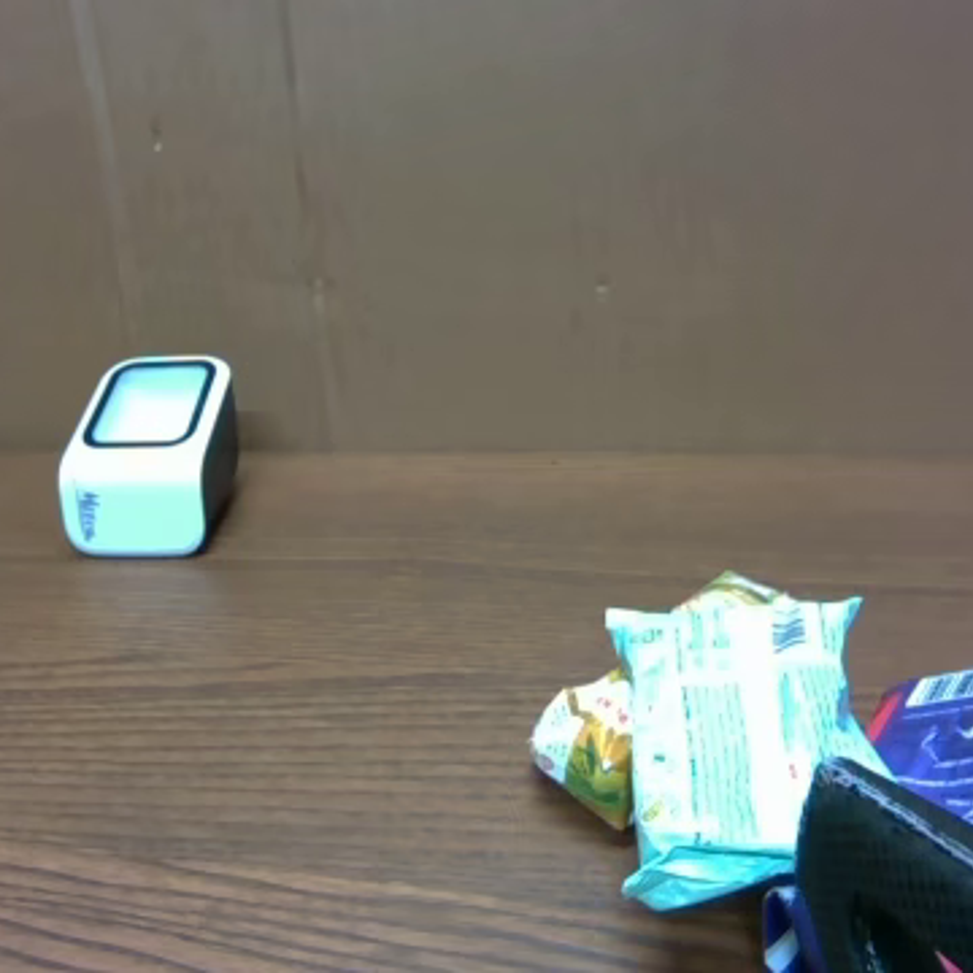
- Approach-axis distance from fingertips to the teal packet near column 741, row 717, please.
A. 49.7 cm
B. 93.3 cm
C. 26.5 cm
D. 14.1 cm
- D
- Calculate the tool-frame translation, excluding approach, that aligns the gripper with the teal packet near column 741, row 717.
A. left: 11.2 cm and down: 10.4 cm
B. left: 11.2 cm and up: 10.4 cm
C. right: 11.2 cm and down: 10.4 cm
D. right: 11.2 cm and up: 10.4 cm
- C
